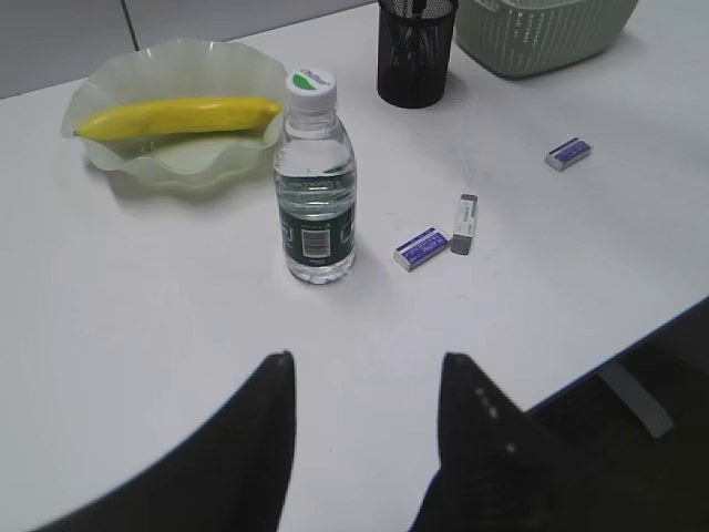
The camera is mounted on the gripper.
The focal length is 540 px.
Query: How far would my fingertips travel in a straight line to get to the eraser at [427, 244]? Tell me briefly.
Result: Something like 34.5 cm.
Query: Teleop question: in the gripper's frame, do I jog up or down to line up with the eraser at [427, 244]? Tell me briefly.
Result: Shift down.
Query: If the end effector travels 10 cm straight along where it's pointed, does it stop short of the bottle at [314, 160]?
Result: yes
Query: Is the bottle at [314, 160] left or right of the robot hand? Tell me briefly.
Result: For the bottle at [314, 160], it's left.
